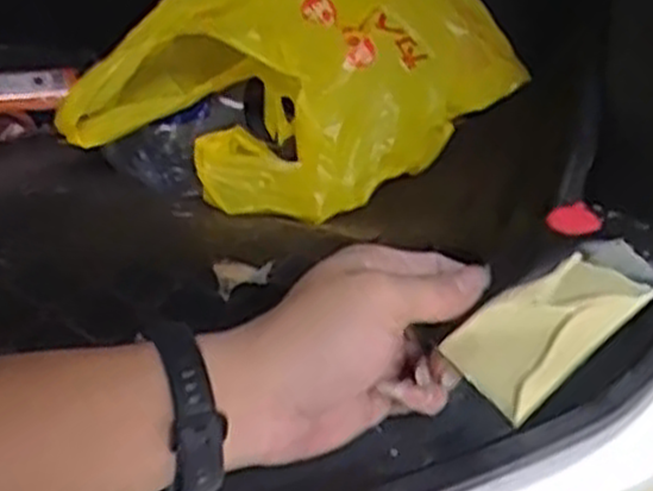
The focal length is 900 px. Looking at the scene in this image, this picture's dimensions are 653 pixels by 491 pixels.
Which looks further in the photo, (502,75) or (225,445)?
(502,75)

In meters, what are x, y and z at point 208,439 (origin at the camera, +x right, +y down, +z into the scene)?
(-0.044, 0.072, 0.338)

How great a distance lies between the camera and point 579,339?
371 mm

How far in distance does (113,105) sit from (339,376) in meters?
0.345

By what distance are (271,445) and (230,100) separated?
0.402 meters

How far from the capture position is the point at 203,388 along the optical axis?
34.4 cm

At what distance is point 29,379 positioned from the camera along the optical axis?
12.43 inches

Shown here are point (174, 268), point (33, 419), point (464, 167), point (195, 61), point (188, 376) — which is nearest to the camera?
point (33, 419)

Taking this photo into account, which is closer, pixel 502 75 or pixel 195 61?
pixel 195 61

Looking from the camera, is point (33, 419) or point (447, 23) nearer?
point (33, 419)

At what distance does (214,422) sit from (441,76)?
1.464 ft

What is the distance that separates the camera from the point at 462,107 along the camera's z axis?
0.735 meters

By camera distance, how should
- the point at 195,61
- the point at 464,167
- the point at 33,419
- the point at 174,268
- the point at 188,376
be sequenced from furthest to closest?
the point at 464,167
the point at 195,61
the point at 174,268
the point at 188,376
the point at 33,419

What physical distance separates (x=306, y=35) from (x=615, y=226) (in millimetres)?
289

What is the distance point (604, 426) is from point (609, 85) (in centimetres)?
23.3

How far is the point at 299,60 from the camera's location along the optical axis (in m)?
0.631

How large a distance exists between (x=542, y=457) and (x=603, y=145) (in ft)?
0.750

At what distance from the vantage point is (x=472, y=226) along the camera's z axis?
68.8 cm

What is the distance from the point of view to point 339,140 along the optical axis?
662mm

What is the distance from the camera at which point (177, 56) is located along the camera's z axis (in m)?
0.650

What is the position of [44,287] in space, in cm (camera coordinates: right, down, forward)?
(-15.1, 2.2, 48.0)

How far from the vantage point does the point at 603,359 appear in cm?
49.7

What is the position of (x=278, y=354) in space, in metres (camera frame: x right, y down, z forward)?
(-0.019, 0.043, 0.357)
